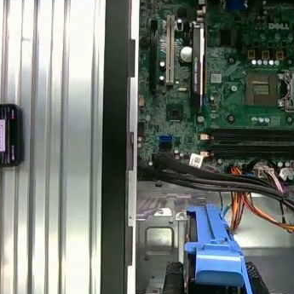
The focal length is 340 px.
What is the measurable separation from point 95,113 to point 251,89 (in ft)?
0.668

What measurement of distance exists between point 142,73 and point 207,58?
8.5 cm

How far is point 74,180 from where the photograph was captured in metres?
0.453

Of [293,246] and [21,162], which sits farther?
[21,162]

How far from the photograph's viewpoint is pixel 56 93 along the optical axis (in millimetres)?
458

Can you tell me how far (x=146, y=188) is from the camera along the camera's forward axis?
43.6 cm

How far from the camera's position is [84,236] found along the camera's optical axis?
0.450 m

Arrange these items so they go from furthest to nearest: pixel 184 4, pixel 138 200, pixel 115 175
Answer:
pixel 184 4 → pixel 138 200 → pixel 115 175

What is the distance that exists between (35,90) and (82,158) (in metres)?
0.109

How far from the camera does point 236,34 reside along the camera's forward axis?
420 millimetres

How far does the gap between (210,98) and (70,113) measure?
18.3 centimetres

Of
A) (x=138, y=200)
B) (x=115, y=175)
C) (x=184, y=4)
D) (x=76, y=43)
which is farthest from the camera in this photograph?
(x=76, y=43)

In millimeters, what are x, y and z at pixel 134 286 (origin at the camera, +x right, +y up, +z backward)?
(-10, -113, -278)

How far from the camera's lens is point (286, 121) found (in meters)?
0.409

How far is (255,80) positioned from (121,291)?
29.1 cm

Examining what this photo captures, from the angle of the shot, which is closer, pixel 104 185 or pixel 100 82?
pixel 104 185

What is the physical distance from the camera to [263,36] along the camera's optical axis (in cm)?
40.7

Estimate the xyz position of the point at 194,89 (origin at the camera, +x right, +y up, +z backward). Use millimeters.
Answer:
(51, 61, -354)

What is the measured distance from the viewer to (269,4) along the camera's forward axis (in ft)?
1.366

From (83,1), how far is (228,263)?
1.398ft

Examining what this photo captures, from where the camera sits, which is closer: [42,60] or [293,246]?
[293,246]

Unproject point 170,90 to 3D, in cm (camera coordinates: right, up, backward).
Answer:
(3.1, 7.1, -42.6)

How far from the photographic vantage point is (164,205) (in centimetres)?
35.3
